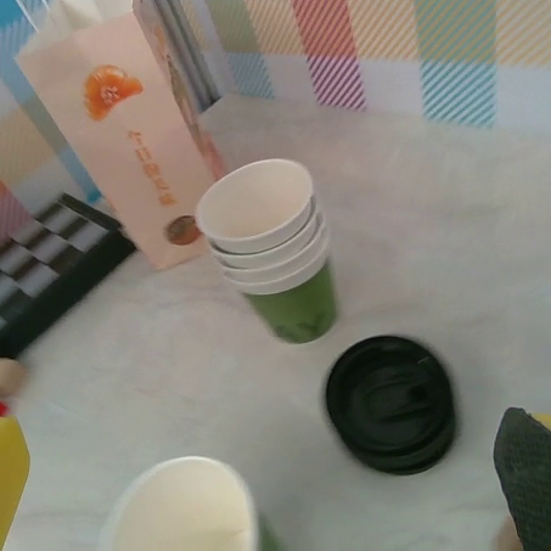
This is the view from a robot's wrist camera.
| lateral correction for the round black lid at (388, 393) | right |
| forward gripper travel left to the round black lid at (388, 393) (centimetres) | 19.9 |
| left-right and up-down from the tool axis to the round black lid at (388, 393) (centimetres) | right by 9.2, down by 16.5 |
